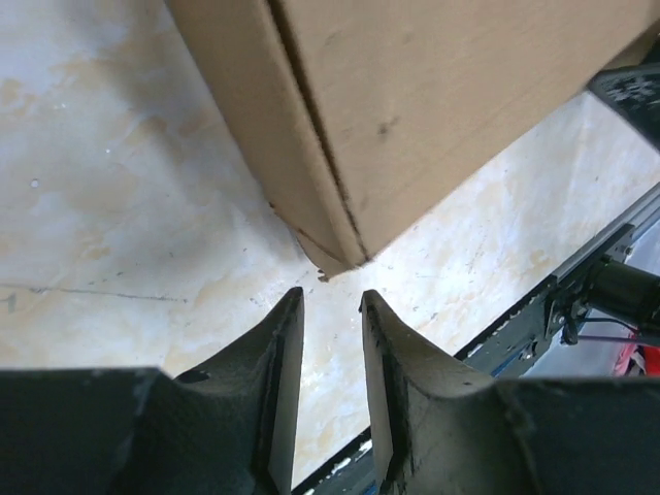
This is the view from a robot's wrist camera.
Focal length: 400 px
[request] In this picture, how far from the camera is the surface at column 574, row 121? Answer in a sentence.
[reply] The surface at column 574, row 121 lies at roughly 32.2 cm from the camera.
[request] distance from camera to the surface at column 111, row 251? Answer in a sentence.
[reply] The surface at column 111, row 251 lies at roughly 14.1 cm from the camera.
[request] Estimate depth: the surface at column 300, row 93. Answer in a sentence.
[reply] The surface at column 300, row 93 lies at roughly 9.5 cm from the camera.
